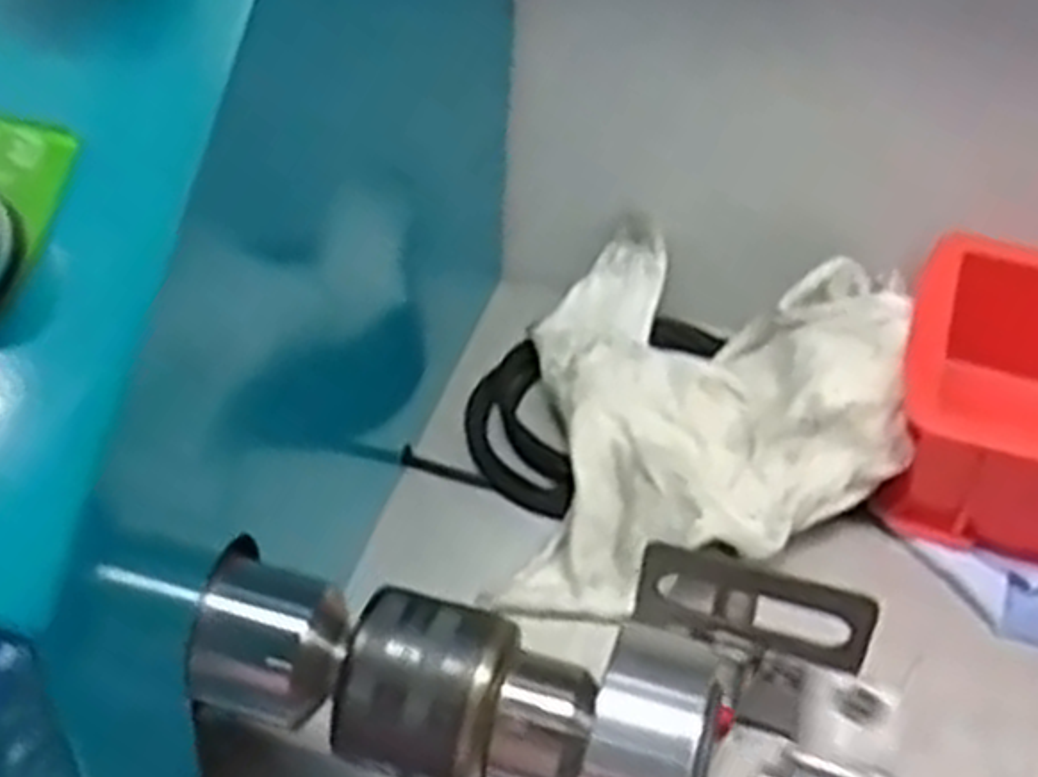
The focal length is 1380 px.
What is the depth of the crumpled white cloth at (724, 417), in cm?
45.3
